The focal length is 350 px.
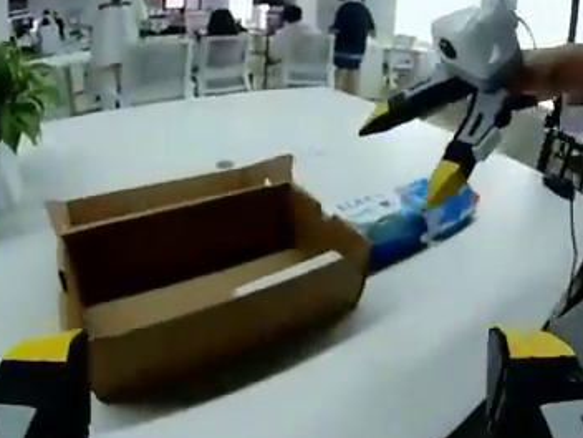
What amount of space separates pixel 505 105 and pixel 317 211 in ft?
0.776

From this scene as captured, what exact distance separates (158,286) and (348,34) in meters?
3.528

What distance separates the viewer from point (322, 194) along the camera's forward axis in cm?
60.5

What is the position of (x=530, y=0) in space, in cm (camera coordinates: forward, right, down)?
(332.7, 341.0, -290.5)

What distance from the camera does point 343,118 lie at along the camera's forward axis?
1.009 meters

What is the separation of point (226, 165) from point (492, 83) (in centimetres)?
53.2

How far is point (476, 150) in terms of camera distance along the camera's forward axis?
10.14 inches

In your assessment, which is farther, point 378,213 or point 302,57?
point 302,57

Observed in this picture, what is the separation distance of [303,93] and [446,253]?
0.962 meters

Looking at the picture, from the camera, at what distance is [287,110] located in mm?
1048

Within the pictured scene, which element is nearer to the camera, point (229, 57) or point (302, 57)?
point (229, 57)

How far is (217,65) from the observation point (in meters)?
2.606

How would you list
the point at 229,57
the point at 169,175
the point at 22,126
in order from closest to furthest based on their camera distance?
the point at 22,126
the point at 169,175
the point at 229,57

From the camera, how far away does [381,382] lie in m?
0.303

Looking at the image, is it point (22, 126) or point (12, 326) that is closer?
point (12, 326)

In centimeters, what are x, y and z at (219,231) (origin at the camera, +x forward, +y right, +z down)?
(41.5, -8.6, 1.5)

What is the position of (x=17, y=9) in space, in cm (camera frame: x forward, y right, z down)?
(410.3, -512.7, -370.7)

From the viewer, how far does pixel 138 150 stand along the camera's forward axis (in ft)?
2.405

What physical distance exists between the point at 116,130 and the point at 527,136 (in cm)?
265.2

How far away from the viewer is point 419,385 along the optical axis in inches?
11.69

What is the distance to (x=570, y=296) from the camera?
1.254ft

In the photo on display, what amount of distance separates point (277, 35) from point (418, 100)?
3.376 m

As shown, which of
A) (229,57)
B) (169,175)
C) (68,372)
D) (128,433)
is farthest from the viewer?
(229,57)
